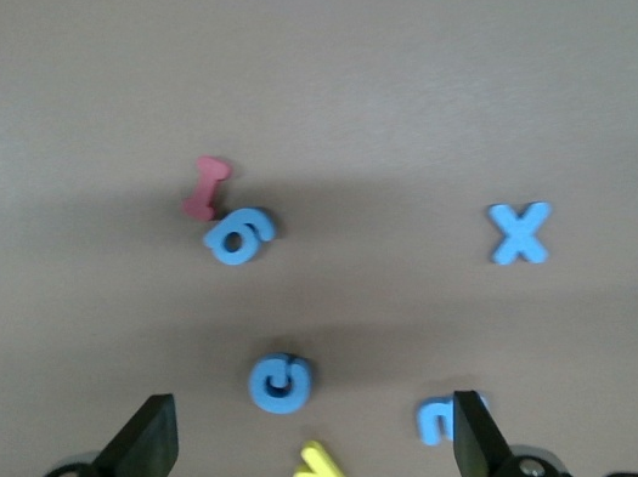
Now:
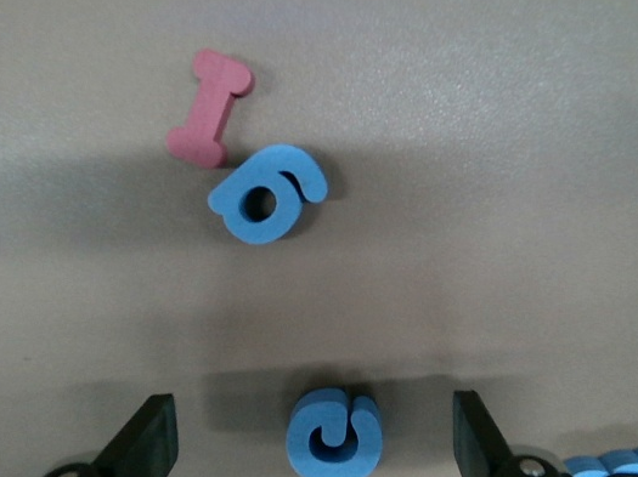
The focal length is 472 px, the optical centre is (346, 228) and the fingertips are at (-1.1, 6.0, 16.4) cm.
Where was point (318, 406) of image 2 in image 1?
[269, 362]
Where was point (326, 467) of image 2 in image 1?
[274, 401]
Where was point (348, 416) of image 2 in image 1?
[288, 369]
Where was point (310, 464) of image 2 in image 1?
[263, 398]
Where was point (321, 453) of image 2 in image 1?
[270, 392]
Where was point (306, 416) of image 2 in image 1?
[261, 369]
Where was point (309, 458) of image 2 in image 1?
[263, 394]
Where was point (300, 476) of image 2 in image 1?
[257, 406]
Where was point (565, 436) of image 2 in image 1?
[425, 383]
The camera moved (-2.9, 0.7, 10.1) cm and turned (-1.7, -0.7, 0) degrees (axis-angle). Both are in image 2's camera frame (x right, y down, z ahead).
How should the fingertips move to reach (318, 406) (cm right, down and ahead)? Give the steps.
Match in image 1: (269, 362)
Lens distortion: small
With the camera's turn undone = (269, 362) rotated by (1.7, 0.7, 0) degrees = (275, 347)
Parallax in y = 347 - 406 = -59 px
Pixels from centre = 347 - 228 = 119 px
Depth = (focal length * move down - pixels from centre * move ahead) / parallax = (472 * 0.7 - 119 * 10.1) / (-59) = (330.4 - 1201.9) / (-59) = -871.5 / (-59) = 14.8 cm
Right of the camera = (x - centre x) * depth / focal length = (318 - 346) * 14.8 / 472 = -0.9 cm
Down from the camera = (y - centre y) * depth / focal length = (406 - 228) * 14.8 / 472 = 5.6 cm
From the fingertips = (right, down, depth) - fingertips = (-0.9, 5.6, 14.8) - (-1.1, 6.0, 16.4) = (0.2, -0.4, -1.6) cm
Is that point where the fingertips would close? yes
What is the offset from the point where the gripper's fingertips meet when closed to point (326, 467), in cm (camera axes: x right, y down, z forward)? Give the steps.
Match in image 1: (274, 401)
Lens distortion: small
With the camera's turn undone = (274, 401) rotated by (1.7, 0.7, 0) degrees = (281, 385)
Parallax in y = 385 - 467 = -82 px
Pixels from centre = 385 - 228 = 157 px
Depth = (focal length * move down - pixels from centre * move ahead) / parallax = (472 * 0.7 - 157 * 10.1) / (-82) = (330.4 - 1585.7) / (-82) = -1255.3 / (-82) = 15.3 cm
Right of the camera = (x - centre x) * depth / focal length = (326 - 346) * 15.3 / 472 = -0.6 cm
Down from the camera = (y - centre y) * depth / focal length = (467 - 228) * 15.3 / 472 = 7.7 cm
From the fingertips = (right, down, depth) - fingertips = (-0.6, 7.7, 15.3) - (-1.1, 6.0, 16.4) = (0.5, 1.7, -1.1) cm
Is that point where the fingertips would close? maybe
